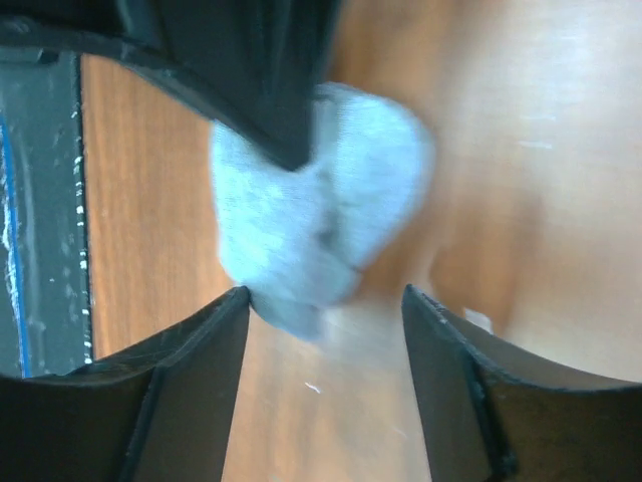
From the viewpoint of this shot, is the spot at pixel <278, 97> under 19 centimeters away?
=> yes
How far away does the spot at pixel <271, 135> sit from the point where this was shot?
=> approximately 12.8 centimeters
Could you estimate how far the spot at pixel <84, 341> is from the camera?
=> approximately 25.8 centimeters
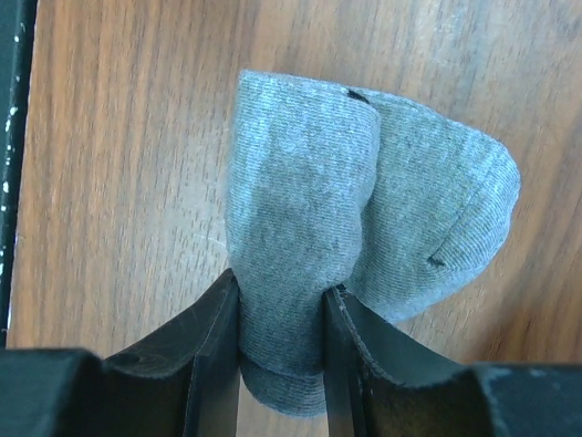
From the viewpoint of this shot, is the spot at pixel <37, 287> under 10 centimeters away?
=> no
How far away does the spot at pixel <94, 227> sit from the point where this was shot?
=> approximately 17.0 centimeters
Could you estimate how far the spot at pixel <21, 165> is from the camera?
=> approximately 16.8 centimeters
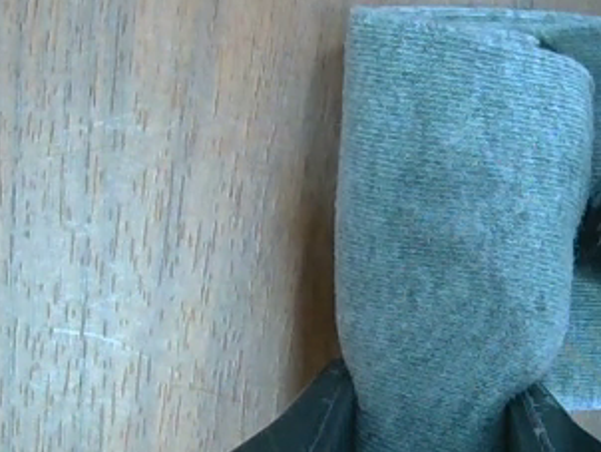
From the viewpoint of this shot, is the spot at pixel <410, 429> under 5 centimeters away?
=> no
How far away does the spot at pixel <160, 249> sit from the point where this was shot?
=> approximately 16.1 centimeters
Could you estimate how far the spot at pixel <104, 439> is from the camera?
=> approximately 16.6 centimeters
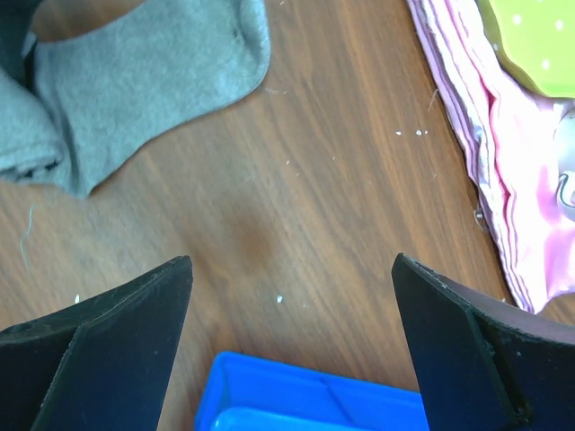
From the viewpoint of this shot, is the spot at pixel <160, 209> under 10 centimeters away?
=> no
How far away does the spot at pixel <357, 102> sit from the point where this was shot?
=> approximately 28.1 centimeters
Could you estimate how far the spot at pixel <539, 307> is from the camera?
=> approximately 31.7 centimeters
